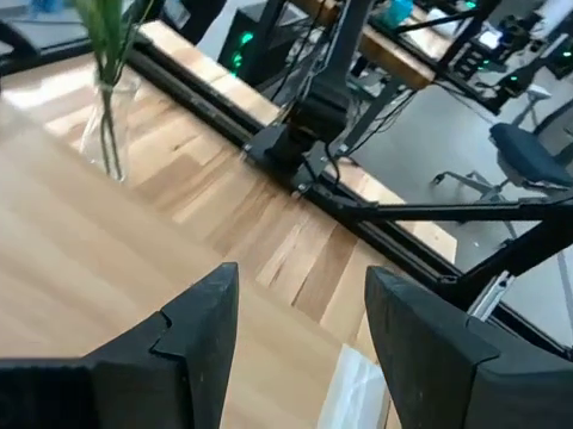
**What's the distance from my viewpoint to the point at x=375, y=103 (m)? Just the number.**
1.640

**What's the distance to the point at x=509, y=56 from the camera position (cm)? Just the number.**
220.5

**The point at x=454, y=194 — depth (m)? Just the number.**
2.806

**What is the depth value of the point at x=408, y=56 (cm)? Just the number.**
155.7

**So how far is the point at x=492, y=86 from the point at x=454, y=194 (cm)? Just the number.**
131.7

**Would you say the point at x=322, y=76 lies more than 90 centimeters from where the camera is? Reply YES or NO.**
NO

